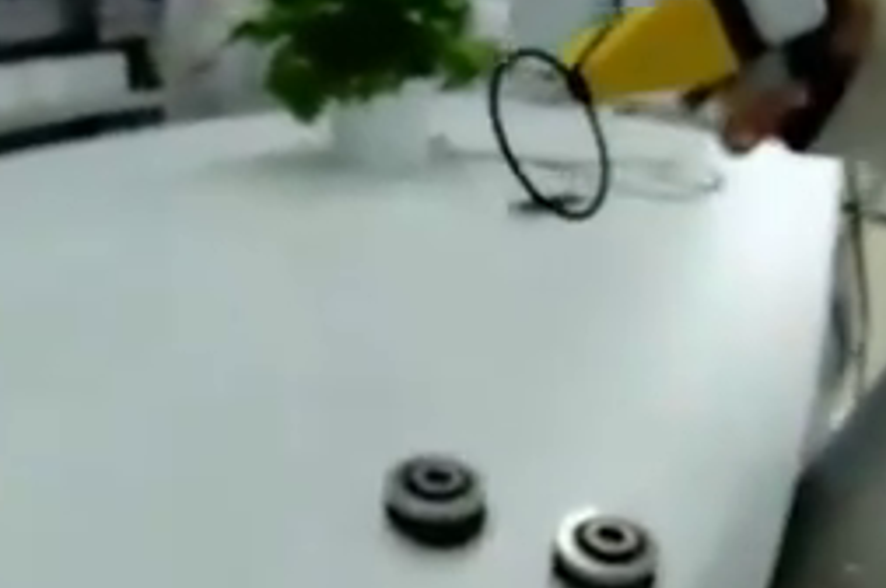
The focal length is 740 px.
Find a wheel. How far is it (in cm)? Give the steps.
Pixel: (435, 502)
Edges: (383, 502), (485, 502)
Size in pixels = 485 - 383 = 102 px
True size: about 4.1 cm
Depth = focal length * true size / size in pixels = 740 * 4.1 / 102 = 29.7 cm
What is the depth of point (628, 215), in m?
0.833
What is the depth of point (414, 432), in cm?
37.5
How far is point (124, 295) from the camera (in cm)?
53.5
